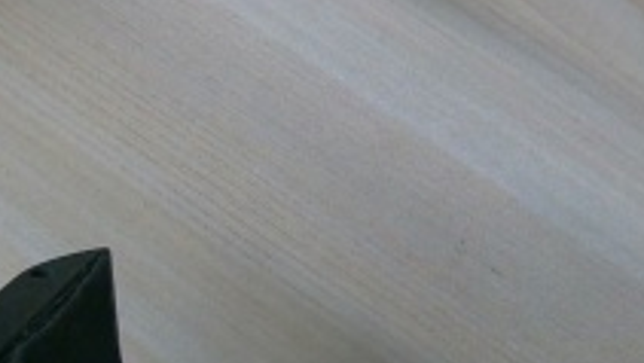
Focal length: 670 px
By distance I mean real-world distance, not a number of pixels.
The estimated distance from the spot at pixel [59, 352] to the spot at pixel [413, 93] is 11.7 centimetres.
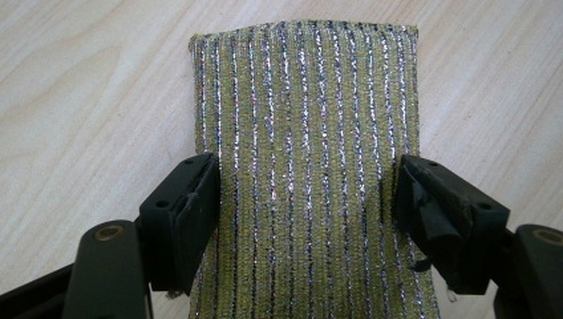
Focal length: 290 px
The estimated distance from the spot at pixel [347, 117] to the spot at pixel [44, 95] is 12.8 centimetres.
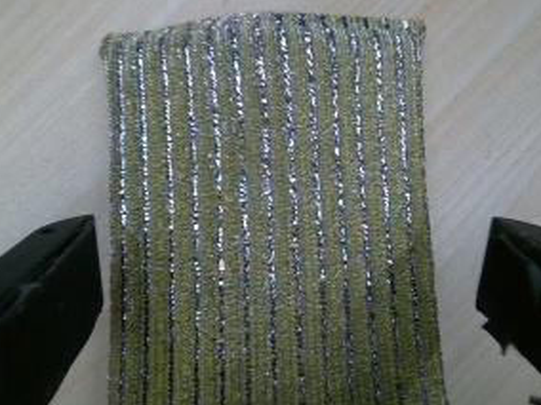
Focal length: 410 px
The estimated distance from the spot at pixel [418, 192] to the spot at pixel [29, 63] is 12.3 centimetres.
